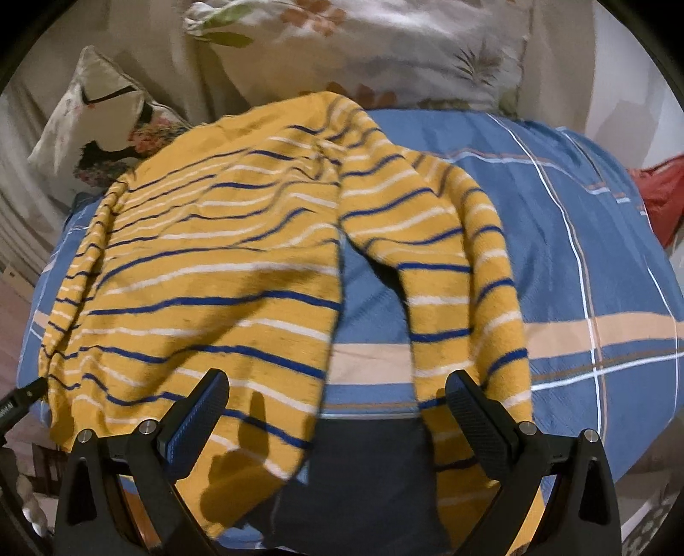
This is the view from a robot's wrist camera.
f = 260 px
closer to camera: the surface at x=226, y=386 or the yellow striped sweater located at x=205, y=274? -> The surface at x=226, y=386.
Need the closer of the surface at x=355, y=331 and the surface at x=211, y=388 to the camera. -> The surface at x=211, y=388.
How far does the camera sit from the surface at x=230, y=329 in m? -> 0.159 m.
i need the depth for the surface at x=538, y=285
Give it in m. -> 0.150 m.
